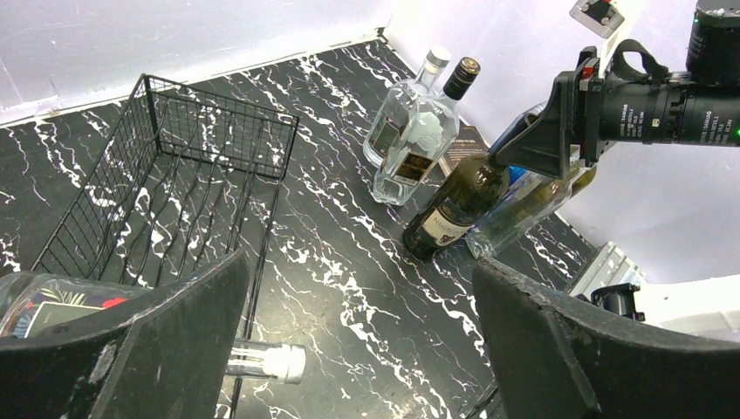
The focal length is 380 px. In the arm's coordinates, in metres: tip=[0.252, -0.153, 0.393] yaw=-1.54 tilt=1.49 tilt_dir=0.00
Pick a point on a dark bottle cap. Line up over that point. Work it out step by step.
Dark bottle cap: pixel (466, 72)
Spot straight below the gripper: (273, 371)
Offset right in the image ≈ 0.174 m
Offset up in the image ≈ 0.340 m
Image right, in the arm's axes = (cos(yaw), sin(yaw)) = (cos(-1.54), sin(-1.54)) = (0.031, -1.000)
Image up, in the arm's axes = (-sin(yaw), cos(yaw)) = (1.000, 0.031)
Move = offset right × image right + offset up × image up = 0.174 × (0.031, -1.000) + 0.340 × (1.000, 0.031) = (0.345, -0.163) m
Target = tip + move = (0.252, -0.153) + (0.345, -0.163) = (0.597, -0.316) m
Length of the move = √(0.345² + (-0.163)²) = 0.382 m
Already lined up (within 0.02 m)? 0.382 ≥ 0.02, so no
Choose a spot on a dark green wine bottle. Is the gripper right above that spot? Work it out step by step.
Dark green wine bottle: pixel (471, 191)
Spot straight below the gripper: (273, 371)
Offset right in the image ≈ 0.224 m
Offset up in the image ≈ 0.237 m
Image right, in the arm's axes = (cos(yaw), sin(yaw)) = (cos(-1.54), sin(-1.54)) = (0.031, -1.000)
Image up, in the arm's axes = (-sin(yaw), cos(yaw)) = (1.000, 0.031)
Move = offset right × image right + offset up × image up = 0.224 × (0.031, -1.000) + 0.237 × (1.000, 0.031) = (0.244, -0.217) m
Target = tip + move = (0.252, -0.153) + (0.244, -0.217) = (0.496, -0.370) m
Length of the move = √(0.244² + (-0.217)²) = 0.327 m
Lined up (within 0.02 m)? 0.327 ≥ 0.02, so no
